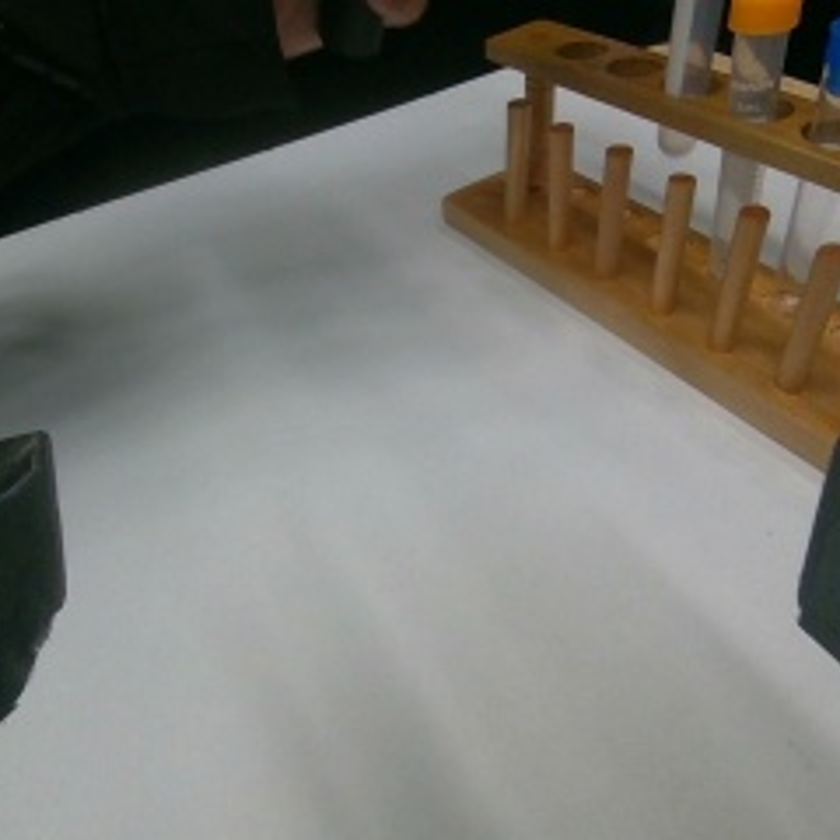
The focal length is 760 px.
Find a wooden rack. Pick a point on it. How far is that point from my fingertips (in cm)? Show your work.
Where the fingertips would meet: at (412, 463), depth ≈ 11.2 cm
Wooden rack: at (614, 253), depth ≈ 31.8 cm
Ahead = object depth - fingertip depth = 31.8 - 11.2 = 20.6 cm
Right of the fingertips ≈ 10.1 cm
Down from the fingertips ≈ -7.6 cm
Distance = √(ahead² + right² + down²) = √(20.6² + 10.1² + (-7.6)²) = 24.2 cm
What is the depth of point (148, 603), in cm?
25.7
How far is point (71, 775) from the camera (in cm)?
21.8
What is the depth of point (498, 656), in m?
0.228
